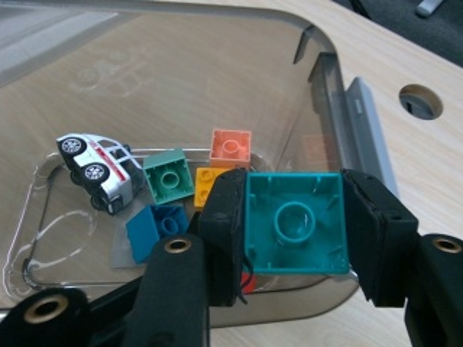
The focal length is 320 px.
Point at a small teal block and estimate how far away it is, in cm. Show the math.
Position in the image: (294, 220)
Edge pixels: (296, 174), (296, 273)
Size in the image = 273 - 174 = 99 px
Actual size: about 3.1 cm
Depth = focal length * actual size / size in the image = 320 * 3.1 / 99 = 10.0 cm
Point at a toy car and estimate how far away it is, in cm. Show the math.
Position in the image: (104, 168)
Edge pixels: (75, 133), (131, 201)
Size in the image = sqrt((131 - 75)^2 + (201 - 133)^2) = 88 px
Actual size: about 6.2 cm
Depth = focal length * actual size / size in the image = 320 * 6.2 / 88 = 22.5 cm
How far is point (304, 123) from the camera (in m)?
0.192
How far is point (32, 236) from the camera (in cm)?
23.3
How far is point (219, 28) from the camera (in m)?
0.180
